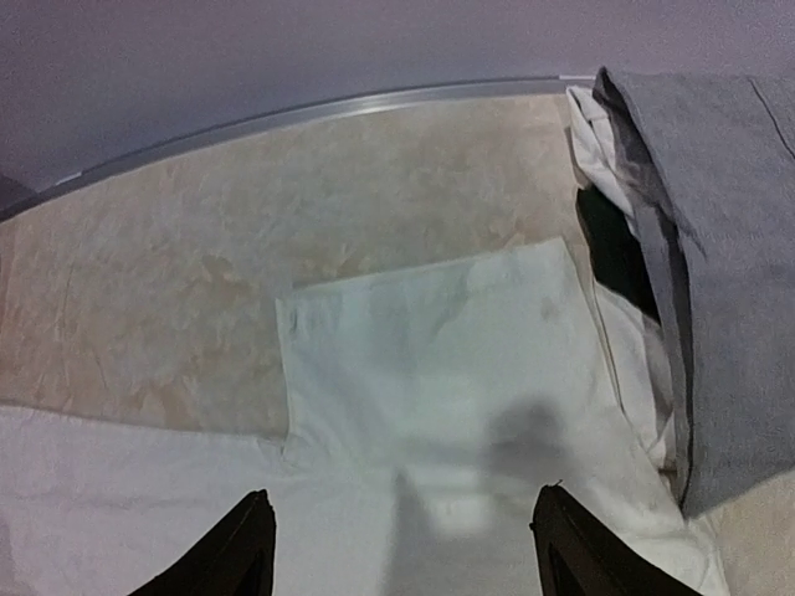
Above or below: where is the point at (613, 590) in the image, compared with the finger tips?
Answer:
Below.
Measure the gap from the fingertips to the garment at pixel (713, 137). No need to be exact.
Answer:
Approximately 232 mm.
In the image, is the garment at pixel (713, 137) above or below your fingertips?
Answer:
Above.
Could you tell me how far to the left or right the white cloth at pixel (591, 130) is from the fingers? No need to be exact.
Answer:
120 mm to the right.
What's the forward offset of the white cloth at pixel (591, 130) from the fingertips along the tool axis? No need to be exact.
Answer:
Approximately 193 mm.
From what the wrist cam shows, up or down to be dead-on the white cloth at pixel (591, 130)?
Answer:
Up.
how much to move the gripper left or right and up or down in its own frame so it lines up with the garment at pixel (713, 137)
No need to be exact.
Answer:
169 mm to the right, 92 mm up.
